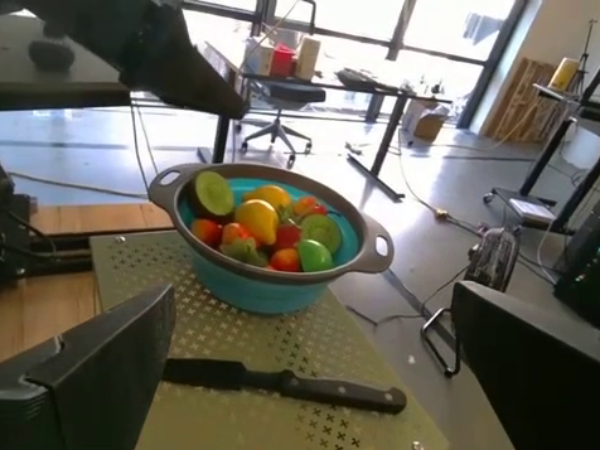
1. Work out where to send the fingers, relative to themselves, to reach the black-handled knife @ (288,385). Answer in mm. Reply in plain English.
To get to the black-handled knife @ (288,385): 7 millimeters to the left, 174 millimeters down and 162 millimeters forward.
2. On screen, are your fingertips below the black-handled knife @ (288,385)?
No.
